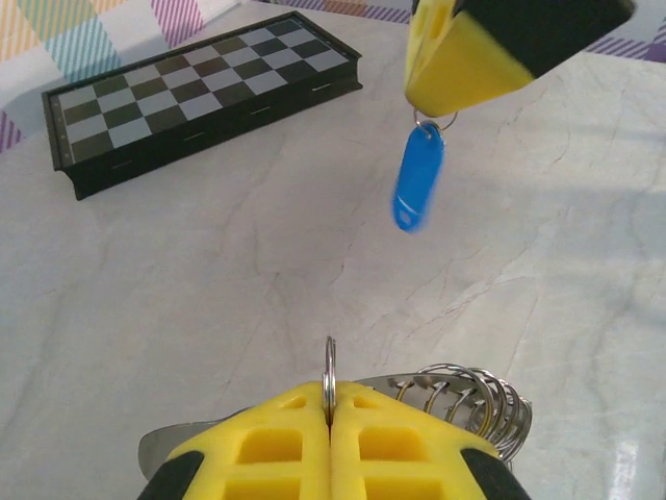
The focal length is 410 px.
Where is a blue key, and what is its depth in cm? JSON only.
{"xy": [418, 177], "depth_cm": 16.9}
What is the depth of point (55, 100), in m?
0.490
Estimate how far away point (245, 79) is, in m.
0.475
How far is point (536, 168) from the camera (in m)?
0.393
